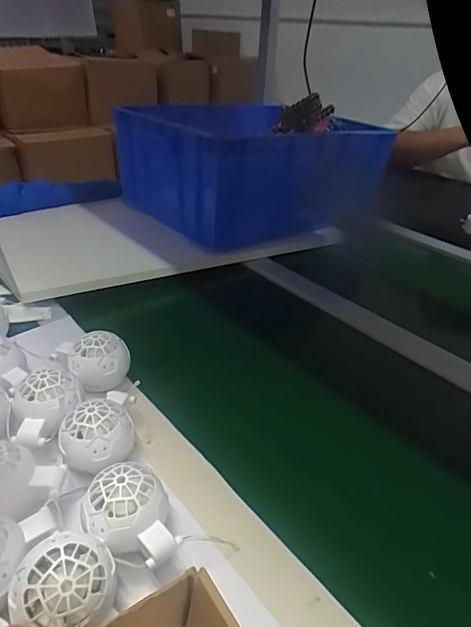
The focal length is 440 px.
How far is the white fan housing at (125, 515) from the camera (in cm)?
32.2
